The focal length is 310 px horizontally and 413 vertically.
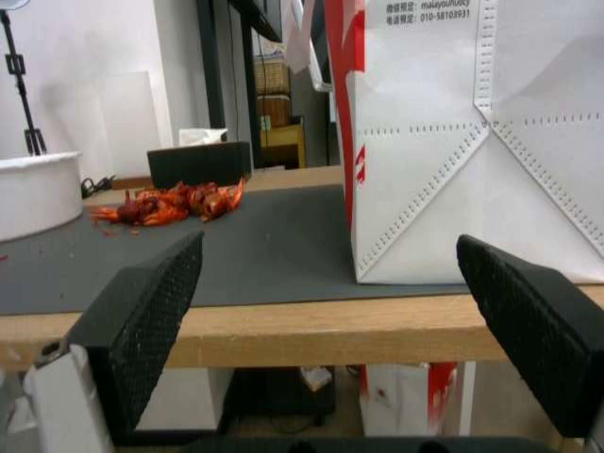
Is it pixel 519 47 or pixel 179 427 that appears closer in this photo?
pixel 519 47

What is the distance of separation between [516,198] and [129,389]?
265 mm

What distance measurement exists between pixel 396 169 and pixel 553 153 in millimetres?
112

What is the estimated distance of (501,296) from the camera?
3.73 inches

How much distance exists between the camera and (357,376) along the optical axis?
1340 millimetres

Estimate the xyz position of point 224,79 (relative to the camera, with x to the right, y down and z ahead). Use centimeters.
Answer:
(-27.0, -38.9, 104.7)

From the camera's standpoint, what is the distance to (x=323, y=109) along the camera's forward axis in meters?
2.77

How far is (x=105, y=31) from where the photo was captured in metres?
0.84

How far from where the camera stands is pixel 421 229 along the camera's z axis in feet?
0.81

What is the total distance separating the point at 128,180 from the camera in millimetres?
896

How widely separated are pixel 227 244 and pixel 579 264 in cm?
34.8

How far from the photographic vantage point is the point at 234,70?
1198 millimetres

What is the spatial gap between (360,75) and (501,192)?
0.420ft

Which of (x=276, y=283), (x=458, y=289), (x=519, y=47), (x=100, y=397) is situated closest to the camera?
(x=100, y=397)

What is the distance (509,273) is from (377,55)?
0.17 metres

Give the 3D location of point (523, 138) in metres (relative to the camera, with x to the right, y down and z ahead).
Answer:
(0.164, -0.050, 0.221)

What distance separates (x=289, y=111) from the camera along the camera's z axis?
267.9 centimetres

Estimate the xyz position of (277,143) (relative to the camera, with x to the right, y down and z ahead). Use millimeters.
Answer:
(-202, -530, 2516)

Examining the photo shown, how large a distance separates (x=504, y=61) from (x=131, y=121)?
930 mm

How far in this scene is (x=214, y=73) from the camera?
0.97 m

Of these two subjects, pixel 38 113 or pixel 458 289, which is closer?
pixel 458 289

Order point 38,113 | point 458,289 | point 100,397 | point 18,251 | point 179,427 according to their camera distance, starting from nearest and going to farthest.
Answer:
point 100,397 → point 458,289 → point 18,251 → point 38,113 → point 179,427

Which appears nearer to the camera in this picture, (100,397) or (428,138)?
(100,397)
